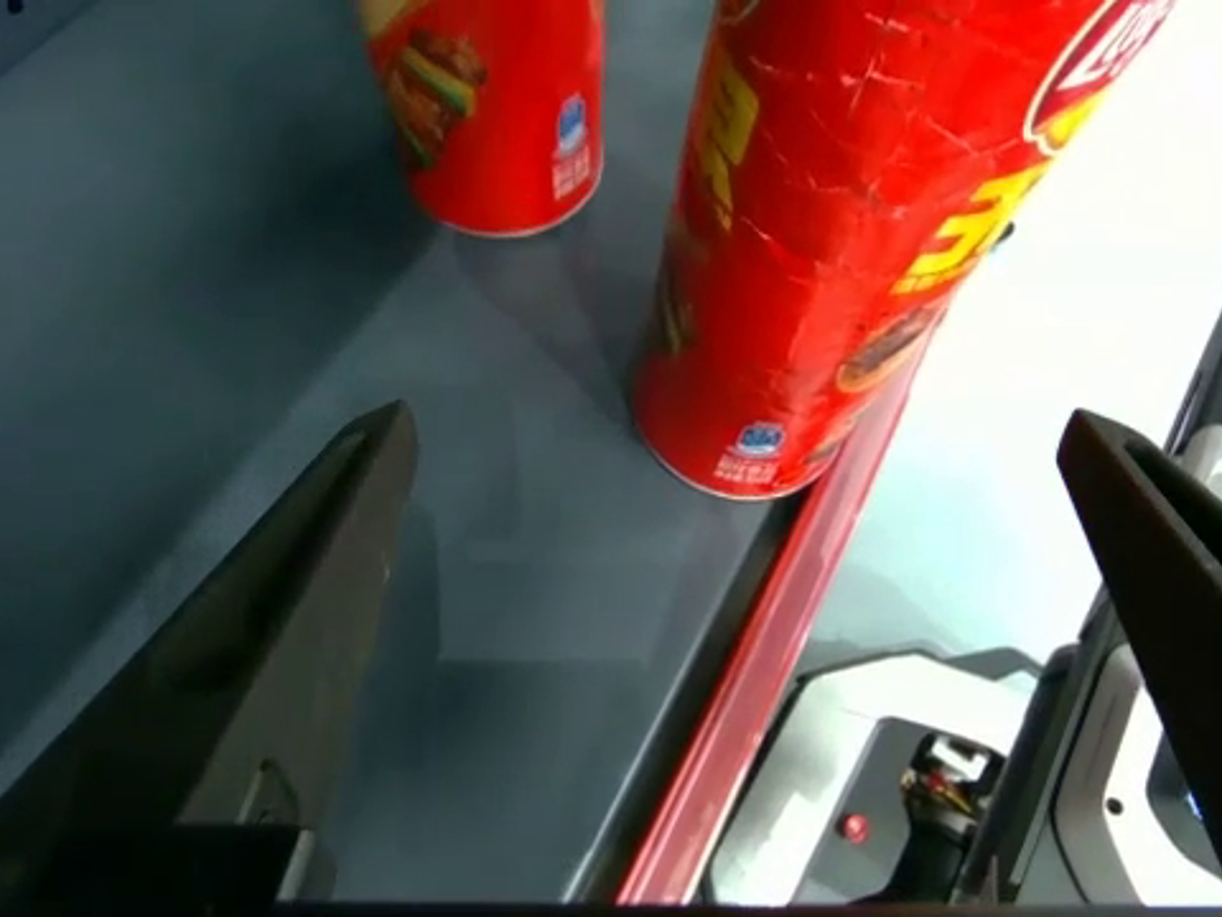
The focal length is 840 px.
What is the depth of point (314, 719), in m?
0.091
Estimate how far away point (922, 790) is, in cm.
95.6
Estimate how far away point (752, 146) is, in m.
0.142
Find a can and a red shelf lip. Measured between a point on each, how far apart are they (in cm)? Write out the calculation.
Can: at (487, 64), depth ≈ 21.3 cm
Red shelf lip: at (668, 864), depth ≈ 21.2 cm
Gap across the image ≈ 20.9 cm
Depth gap = 21.3 - 21.2 = 0.1 cm
Straight-line distance = √(gap across the image² + depth gap²) = √(20.9² + 0.1²) = 20.9 cm
